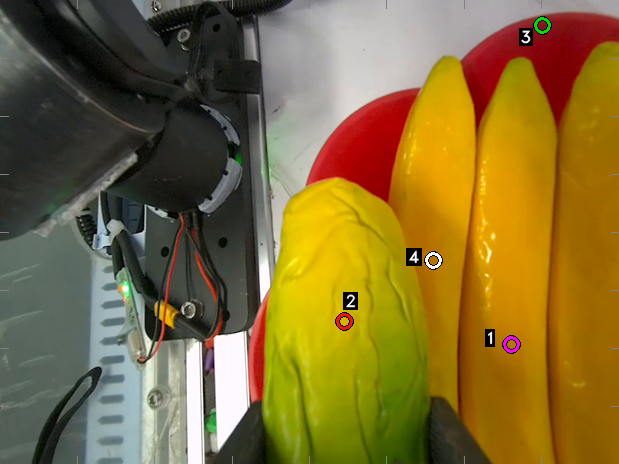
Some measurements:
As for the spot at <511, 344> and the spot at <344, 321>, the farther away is the spot at <511, 344>.
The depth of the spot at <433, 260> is 12.0 centimetres.
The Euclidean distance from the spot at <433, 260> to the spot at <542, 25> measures 10.2 centimetres.
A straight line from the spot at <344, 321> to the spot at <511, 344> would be 7.7 centimetres long.
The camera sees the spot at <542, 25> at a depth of 12.7 centimetres.
